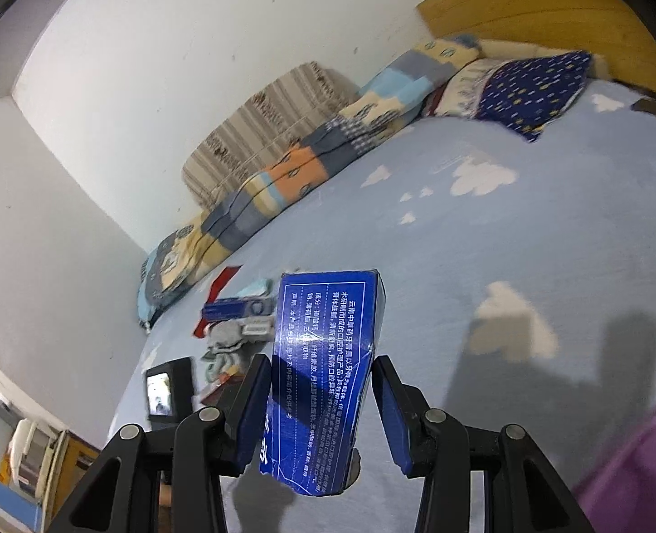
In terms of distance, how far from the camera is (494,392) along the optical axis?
190mm

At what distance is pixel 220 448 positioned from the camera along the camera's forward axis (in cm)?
6.3

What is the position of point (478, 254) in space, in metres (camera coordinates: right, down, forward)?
(0.184, -0.017, 0.305)

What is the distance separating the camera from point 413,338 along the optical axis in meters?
0.29

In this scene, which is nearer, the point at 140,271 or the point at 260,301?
the point at 260,301

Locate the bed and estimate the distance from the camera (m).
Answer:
[529,256], 0.252 m

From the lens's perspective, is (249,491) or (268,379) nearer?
(268,379)

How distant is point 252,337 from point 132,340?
97.0 cm

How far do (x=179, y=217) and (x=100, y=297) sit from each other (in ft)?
1.90

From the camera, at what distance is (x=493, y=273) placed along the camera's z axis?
10.77 inches

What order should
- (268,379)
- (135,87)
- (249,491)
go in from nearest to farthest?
(268,379) < (249,491) < (135,87)

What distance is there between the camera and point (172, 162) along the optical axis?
44.59 inches

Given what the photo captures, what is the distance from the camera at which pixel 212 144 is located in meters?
1.03

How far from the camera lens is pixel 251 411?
0.266 feet

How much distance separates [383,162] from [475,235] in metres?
0.46

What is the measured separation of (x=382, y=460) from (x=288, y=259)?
0.49 m

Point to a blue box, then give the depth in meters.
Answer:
(325, 365), 0.108 meters

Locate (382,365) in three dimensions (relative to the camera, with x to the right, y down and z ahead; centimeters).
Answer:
(2.3, 4.1, 10.8)

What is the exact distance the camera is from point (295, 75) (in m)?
0.92
